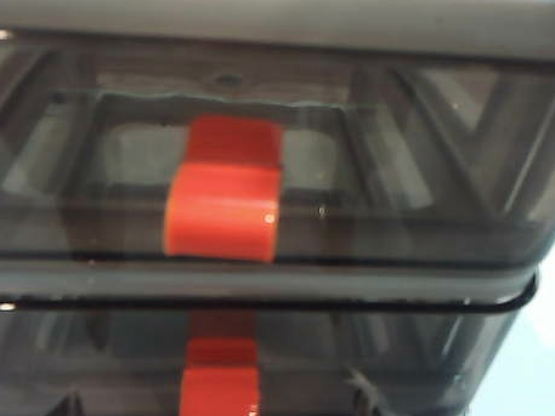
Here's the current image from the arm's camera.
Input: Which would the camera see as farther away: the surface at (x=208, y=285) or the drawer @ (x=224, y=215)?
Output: surface at (x=208, y=285)
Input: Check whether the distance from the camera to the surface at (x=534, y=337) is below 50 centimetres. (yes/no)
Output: yes
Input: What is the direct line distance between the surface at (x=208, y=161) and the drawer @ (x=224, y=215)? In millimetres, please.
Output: 11
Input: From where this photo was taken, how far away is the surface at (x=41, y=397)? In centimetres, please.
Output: 12.5
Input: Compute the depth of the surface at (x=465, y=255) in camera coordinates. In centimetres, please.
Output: 11.0
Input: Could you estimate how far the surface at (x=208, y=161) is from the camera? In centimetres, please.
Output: 9.2
